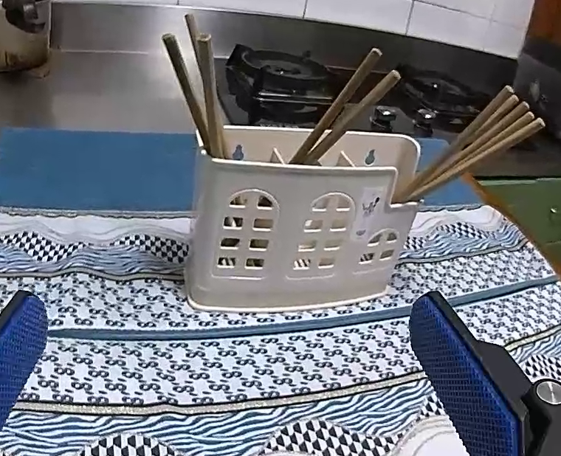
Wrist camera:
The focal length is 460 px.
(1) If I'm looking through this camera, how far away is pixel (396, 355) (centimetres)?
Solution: about 38.4 cm
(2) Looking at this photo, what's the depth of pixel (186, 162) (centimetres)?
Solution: about 55.9 cm
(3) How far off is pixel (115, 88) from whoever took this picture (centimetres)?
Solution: about 79.1 cm
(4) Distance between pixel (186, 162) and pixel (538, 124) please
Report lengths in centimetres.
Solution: about 40.8 cm
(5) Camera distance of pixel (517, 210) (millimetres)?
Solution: about 975 mm
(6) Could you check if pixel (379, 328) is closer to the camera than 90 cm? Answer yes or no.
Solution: yes
